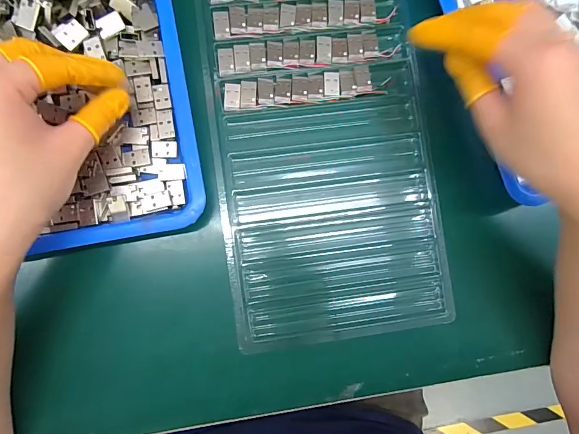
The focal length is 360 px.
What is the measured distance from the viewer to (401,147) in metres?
0.282

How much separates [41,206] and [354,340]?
0.225 meters

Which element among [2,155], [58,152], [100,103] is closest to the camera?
[2,155]

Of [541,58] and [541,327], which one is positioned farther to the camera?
[541,327]

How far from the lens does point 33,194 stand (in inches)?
7.69

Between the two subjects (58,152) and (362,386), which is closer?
(58,152)

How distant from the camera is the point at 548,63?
7.51 inches

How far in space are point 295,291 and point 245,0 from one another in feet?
0.741

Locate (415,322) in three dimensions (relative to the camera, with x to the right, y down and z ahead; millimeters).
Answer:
(97, 82, 275)

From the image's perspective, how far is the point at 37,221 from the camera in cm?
20.1

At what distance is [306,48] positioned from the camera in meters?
0.281

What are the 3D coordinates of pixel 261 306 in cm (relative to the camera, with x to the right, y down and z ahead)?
(-2.0, 6.7, 26.9)

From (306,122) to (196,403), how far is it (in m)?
0.225

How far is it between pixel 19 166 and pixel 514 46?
0.269 metres

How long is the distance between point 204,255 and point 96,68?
0.141 metres

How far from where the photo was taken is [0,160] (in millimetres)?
182

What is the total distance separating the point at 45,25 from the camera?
0.252m

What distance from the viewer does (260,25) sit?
28.0 cm

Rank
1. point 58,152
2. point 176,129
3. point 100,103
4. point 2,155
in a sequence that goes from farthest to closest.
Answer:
1. point 176,129
2. point 100,103
3. point 58,152
4. point 2,155

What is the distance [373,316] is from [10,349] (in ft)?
0.810

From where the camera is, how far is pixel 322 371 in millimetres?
273

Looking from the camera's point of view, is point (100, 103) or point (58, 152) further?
point (100, 103)

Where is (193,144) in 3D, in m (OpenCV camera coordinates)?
(-0.066, -0.050, 0.253)
